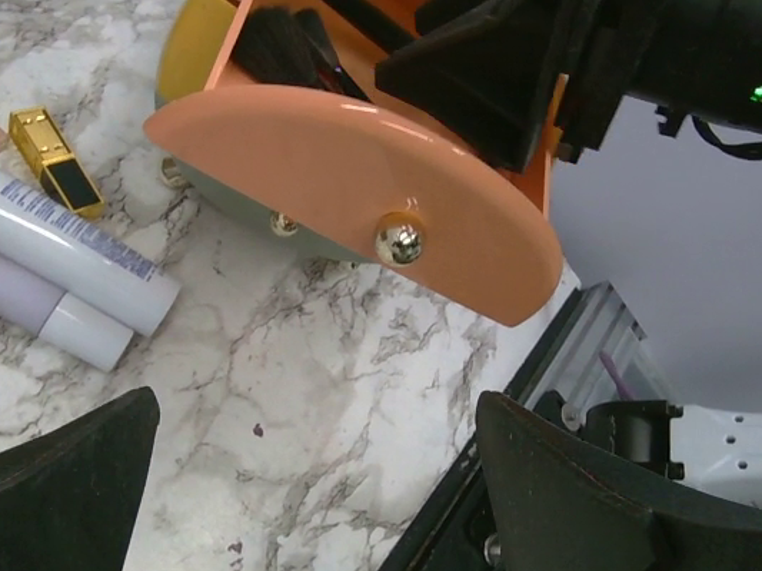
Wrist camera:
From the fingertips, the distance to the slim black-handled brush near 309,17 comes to 8 inches.
